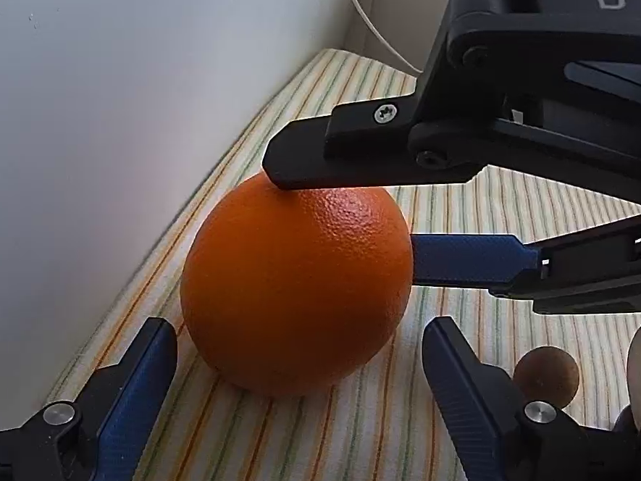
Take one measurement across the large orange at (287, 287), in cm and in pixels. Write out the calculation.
Physical size ≈ 6.0 cm
Edge pixels: (182, 273), (407, 303)
Size in pixels = √((407 − 182)² + (303 − 273)²) = 227 px
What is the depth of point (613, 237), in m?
0.106
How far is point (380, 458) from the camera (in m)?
0.119
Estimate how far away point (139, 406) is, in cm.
8.3
